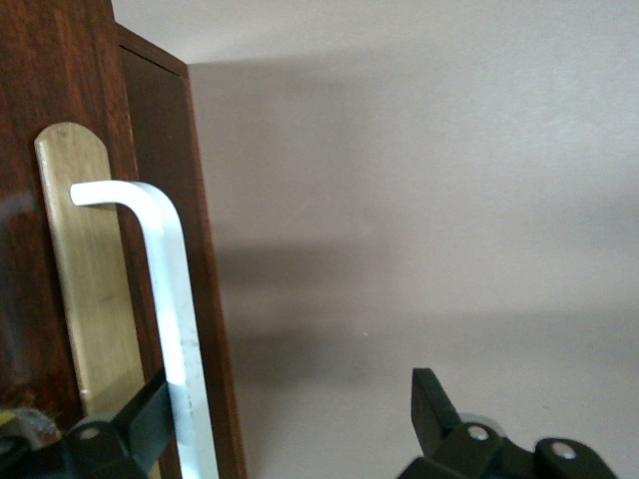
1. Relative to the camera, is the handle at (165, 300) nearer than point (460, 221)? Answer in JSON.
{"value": true}
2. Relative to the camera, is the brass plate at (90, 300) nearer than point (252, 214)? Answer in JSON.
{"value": true}
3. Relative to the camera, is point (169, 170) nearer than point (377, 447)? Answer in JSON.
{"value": true}
